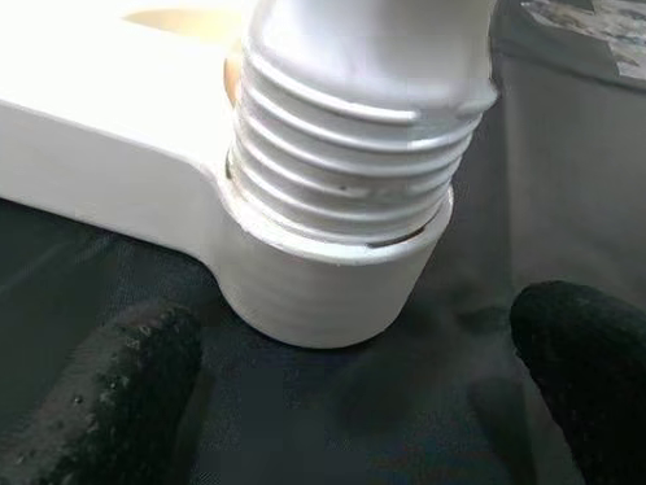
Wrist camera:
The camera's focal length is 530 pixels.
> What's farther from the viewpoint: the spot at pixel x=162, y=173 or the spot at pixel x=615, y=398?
The spot at pixel x=162, y=173
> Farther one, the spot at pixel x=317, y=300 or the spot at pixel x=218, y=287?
The spot at pixel x=218, y=287
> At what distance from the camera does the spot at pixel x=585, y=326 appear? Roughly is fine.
79 millimeters
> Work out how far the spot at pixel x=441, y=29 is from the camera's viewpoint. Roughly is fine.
77 millimeters
